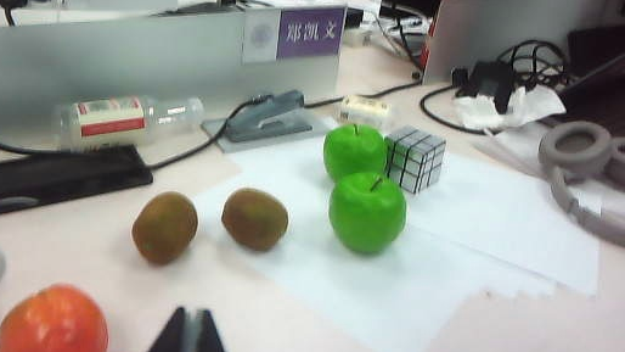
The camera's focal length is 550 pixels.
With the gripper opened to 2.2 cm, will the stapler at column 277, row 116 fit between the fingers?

No

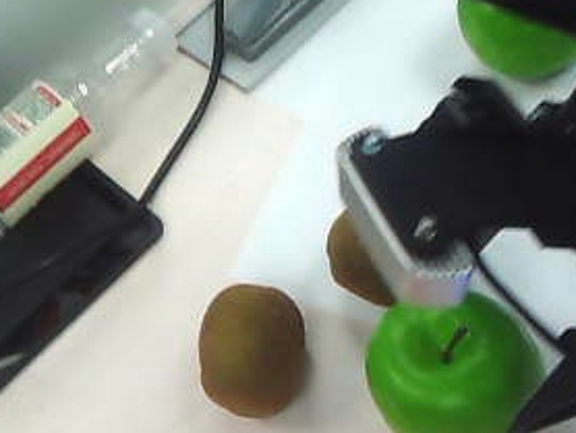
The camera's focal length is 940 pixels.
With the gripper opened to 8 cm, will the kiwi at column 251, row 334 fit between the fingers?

Yes

